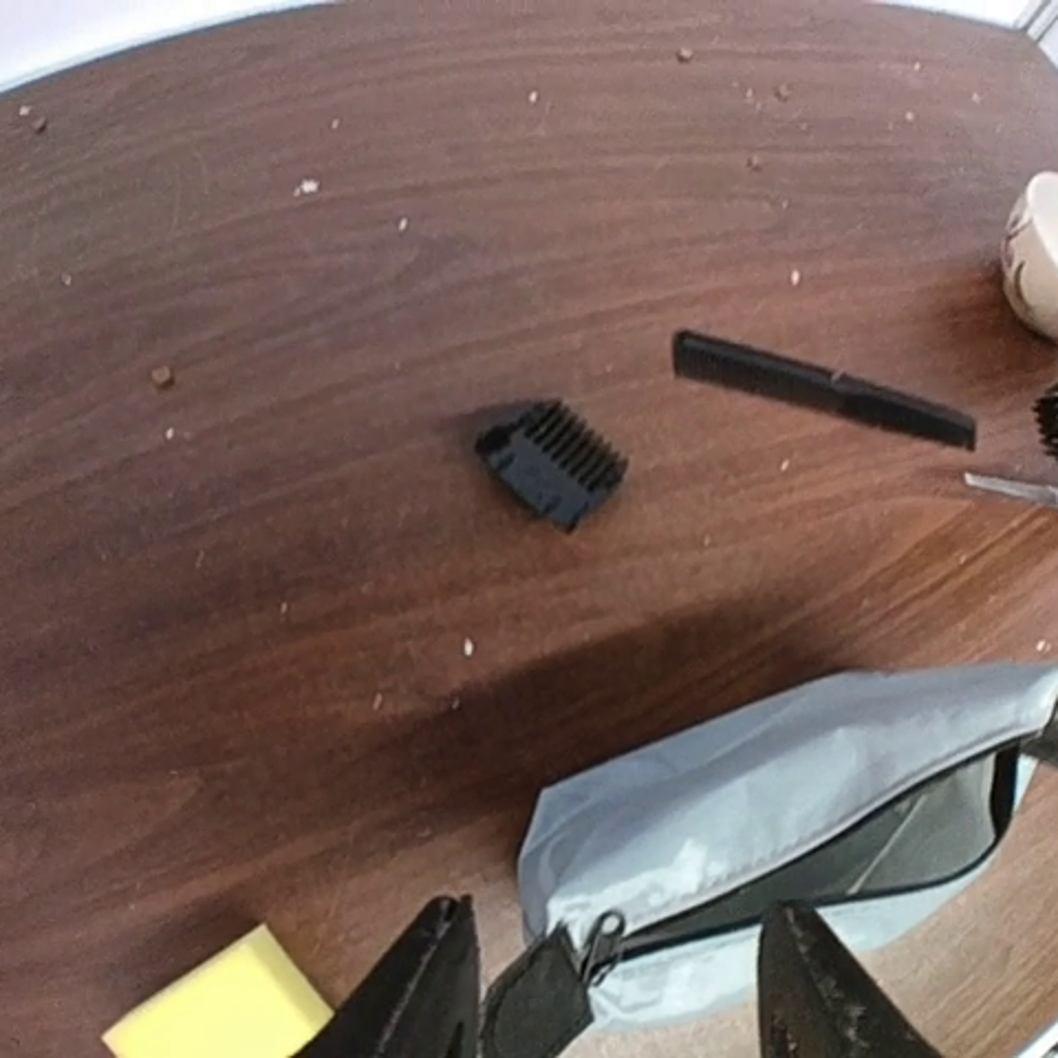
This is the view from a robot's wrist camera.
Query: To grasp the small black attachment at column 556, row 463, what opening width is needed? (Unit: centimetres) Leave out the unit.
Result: 4.9
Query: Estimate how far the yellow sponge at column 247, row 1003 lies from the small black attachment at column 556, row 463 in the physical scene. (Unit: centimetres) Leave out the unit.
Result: 22.8
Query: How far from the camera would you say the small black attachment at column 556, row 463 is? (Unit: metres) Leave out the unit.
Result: 0.291
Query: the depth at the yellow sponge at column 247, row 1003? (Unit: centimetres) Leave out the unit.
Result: 18.9
